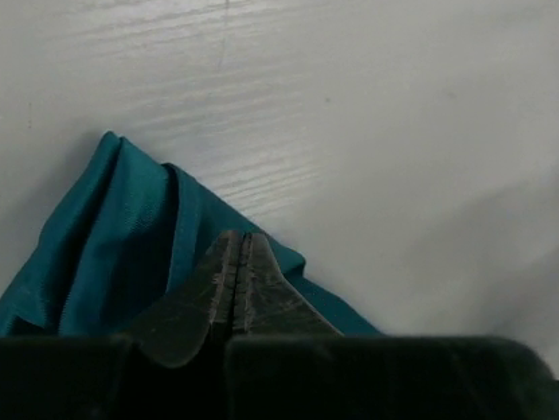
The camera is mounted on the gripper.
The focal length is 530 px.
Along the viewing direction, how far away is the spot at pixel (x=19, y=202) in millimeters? 152 mm
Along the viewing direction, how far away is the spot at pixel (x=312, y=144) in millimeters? 196 mm
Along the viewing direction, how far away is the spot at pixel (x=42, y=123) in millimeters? 149 mm
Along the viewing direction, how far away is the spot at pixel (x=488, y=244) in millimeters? 263 mm
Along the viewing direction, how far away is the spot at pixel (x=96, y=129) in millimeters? 157 mm
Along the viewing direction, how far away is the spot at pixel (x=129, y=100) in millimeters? 159 mm
